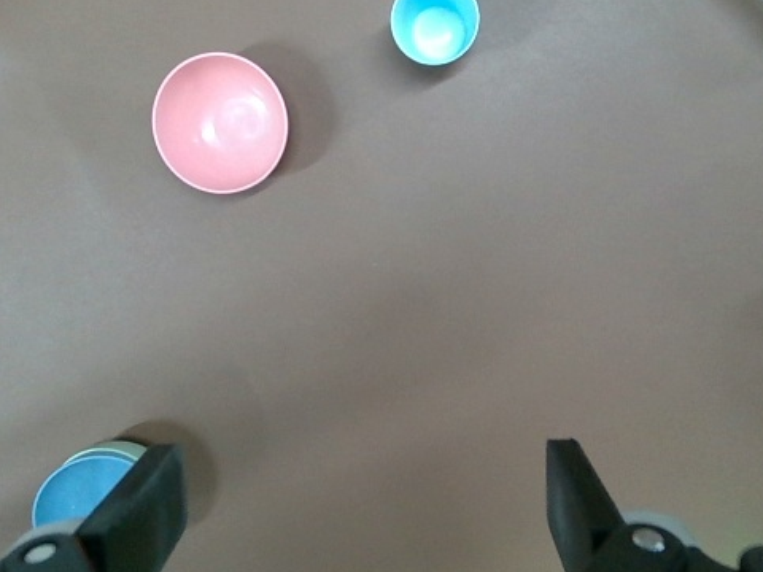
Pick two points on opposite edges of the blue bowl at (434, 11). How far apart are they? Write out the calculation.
Actual size: about 8.4 cm
Edge pixels: (390, 19), (479, 19)
Size in pixels = 479 - 390 = 89 px
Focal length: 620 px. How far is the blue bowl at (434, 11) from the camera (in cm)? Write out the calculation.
Depth = focal length * actual size / size in pixels = 620 * 8.4 / 89 = 58.5 cm
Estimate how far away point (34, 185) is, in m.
0.68
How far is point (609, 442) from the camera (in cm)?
65.8
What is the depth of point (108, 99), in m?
0.66
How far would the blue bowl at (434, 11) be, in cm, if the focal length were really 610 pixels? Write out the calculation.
Depth = focal length * actual size / size in pixels = 610 * 8.4 / 89 = 57.6 cm
